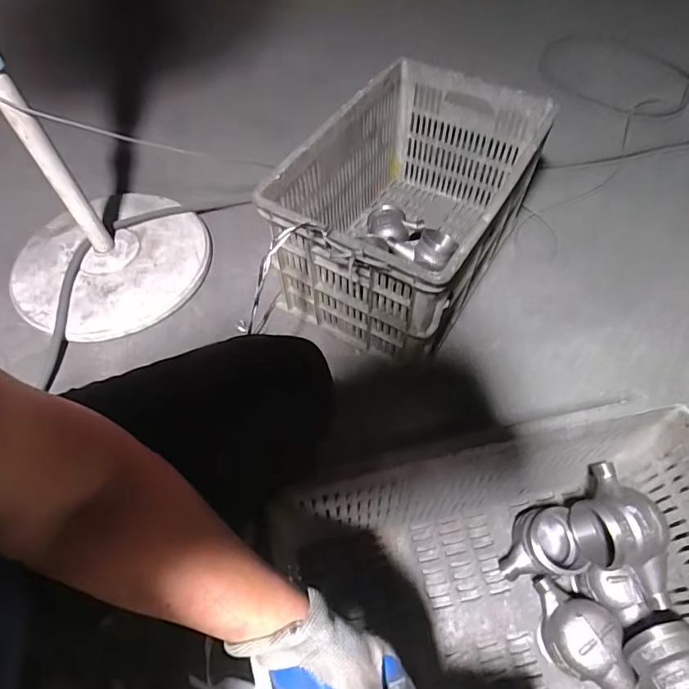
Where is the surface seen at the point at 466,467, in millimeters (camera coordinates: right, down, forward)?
(129, 130, 497)

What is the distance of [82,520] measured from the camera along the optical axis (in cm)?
26.5

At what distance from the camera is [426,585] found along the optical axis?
63.4cm

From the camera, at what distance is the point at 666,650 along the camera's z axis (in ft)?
1.557

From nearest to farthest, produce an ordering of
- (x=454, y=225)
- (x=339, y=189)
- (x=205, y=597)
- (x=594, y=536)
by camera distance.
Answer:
(x=205, y=597), (x=594, y=536), (x=339, y=189), (x=454, y=225)

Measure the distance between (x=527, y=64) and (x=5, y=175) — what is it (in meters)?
1.374

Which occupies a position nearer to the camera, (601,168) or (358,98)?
(358,98)

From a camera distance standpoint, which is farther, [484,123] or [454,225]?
[454,225]

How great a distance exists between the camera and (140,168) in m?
1.067

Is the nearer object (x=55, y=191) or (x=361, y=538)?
(x=361, y=538)

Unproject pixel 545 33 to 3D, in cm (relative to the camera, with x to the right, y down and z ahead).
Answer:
(54.8, -84.7, 128.0)

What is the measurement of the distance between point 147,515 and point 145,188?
1011mm

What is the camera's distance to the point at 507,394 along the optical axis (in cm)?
79.8

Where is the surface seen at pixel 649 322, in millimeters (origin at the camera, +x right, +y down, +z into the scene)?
(542, -39, 833)

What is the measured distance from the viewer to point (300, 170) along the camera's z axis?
73.9cm

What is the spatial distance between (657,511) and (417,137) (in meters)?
0.761

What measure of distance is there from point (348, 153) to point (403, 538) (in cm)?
63.5

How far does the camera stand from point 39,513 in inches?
9.80

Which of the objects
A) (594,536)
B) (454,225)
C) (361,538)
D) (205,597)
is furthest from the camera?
(454,225)

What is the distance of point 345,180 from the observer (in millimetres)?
869

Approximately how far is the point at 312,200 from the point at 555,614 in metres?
0.697

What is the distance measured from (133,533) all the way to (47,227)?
33.36 inches

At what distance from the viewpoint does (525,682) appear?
57.7cm
